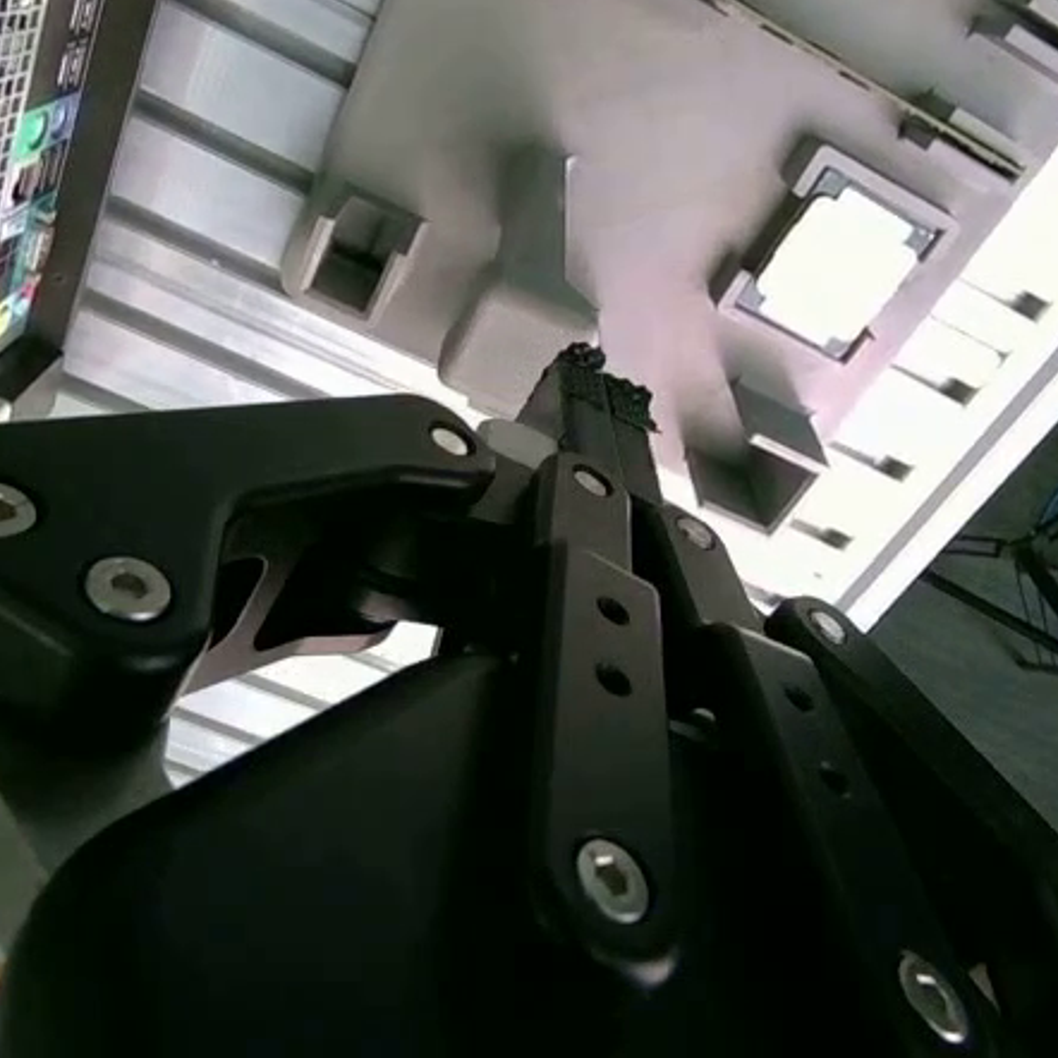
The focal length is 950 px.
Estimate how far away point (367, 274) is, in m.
0.326
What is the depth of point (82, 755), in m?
0.072
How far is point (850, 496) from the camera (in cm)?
39.7
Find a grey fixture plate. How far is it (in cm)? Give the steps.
Position in the image: (523, 34)
Opposite edges: (386, 10), (969, 254)
Apparent size = √((969 - 386)² + (254 - 10)²) = 632 px
Actual size ≈ 21.5 cm
Depth = focal length · actual size / apparent size = 950 · 21.5 / 632 = 32.3 cm
